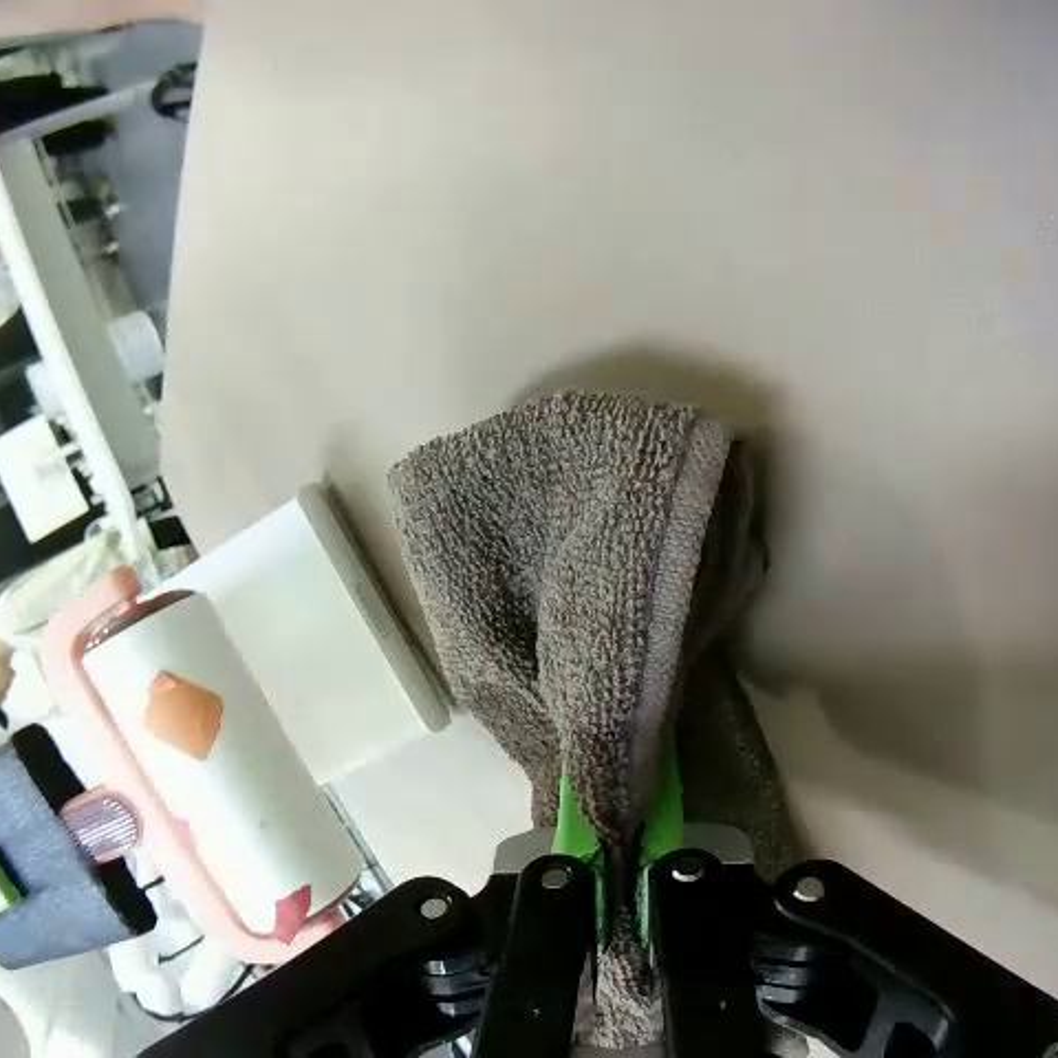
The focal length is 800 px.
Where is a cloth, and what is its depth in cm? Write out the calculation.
Location: (583, 571)
Opposite edges: (553, 395), (634, 837)
Span in the image = √((634 - 553)² + (837 - 395)²) = 449 px
True span ≈ 7.1 cm
Depth = focal length · true span / span in the image = 800 · 7.1 / 449 = 12.7 cm
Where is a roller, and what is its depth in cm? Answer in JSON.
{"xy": [195, 737], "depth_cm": 21.6}
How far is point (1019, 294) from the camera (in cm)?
6.9
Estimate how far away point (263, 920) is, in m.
0.23
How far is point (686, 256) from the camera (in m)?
0.11
